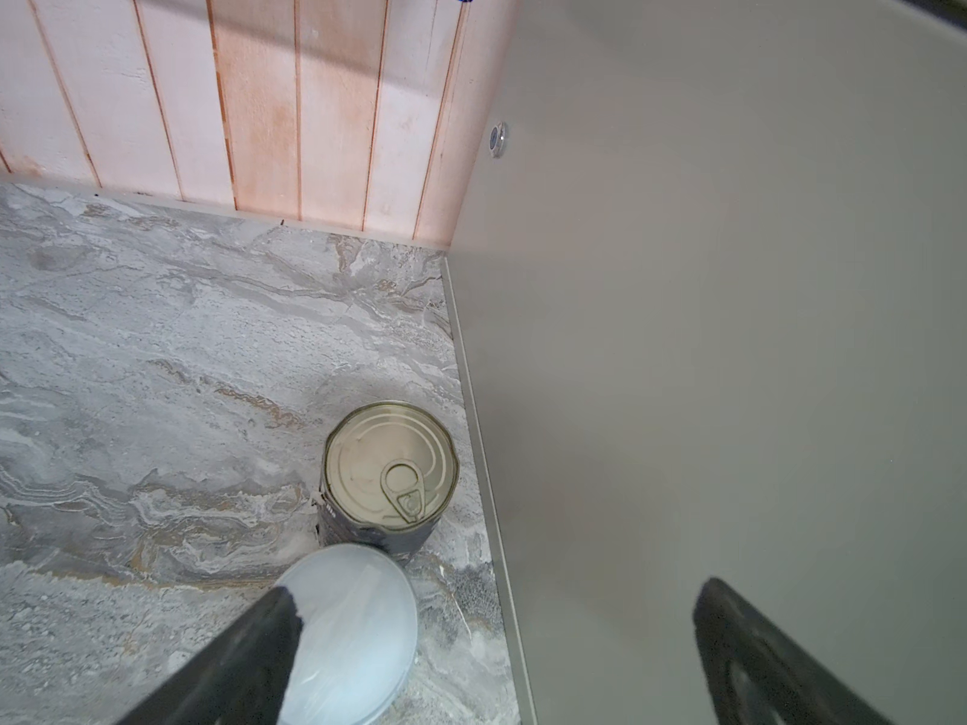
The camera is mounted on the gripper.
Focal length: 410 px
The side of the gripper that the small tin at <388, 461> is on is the left.
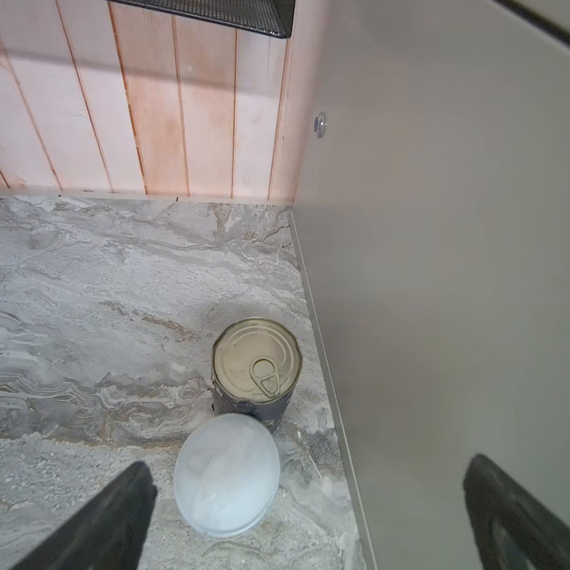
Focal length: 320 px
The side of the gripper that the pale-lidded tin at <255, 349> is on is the left.
